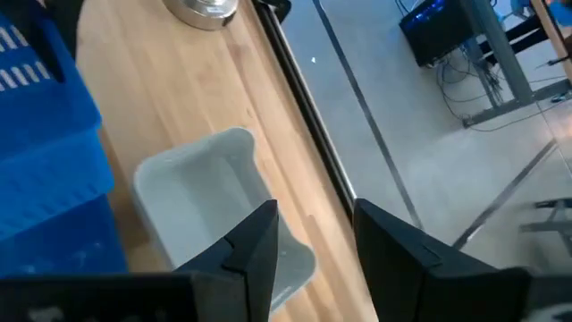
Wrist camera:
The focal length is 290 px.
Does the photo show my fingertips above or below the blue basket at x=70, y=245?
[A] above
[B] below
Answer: [A]
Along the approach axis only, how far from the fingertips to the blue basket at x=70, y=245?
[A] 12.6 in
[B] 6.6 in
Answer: [B]
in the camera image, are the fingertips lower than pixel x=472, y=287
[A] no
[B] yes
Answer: [A]
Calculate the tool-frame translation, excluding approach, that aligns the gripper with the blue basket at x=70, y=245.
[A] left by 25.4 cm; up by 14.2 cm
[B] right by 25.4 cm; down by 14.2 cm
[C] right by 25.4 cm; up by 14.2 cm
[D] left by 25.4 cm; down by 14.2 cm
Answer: [D]
